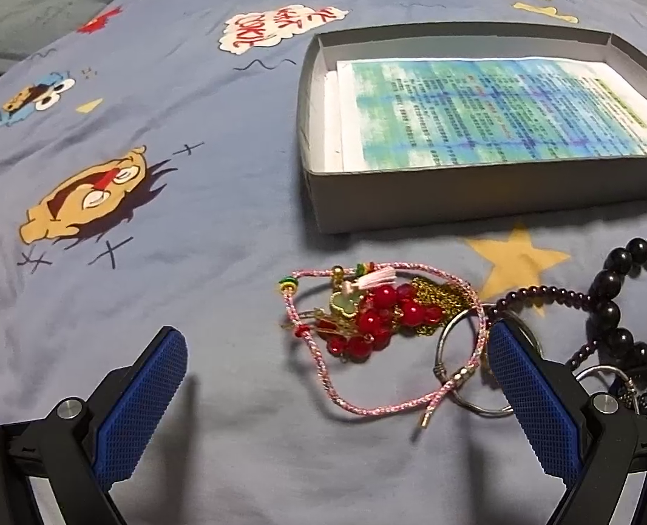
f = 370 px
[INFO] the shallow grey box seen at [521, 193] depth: 151mm
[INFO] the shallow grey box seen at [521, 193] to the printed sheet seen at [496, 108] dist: 106mm
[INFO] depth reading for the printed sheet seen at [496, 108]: 221mm
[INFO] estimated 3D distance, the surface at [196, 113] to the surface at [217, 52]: 121mm
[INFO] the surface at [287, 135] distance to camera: 227mm
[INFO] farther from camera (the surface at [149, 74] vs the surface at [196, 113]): the surface at [149, 74]
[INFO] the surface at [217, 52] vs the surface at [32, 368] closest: the surface at [32, 368]
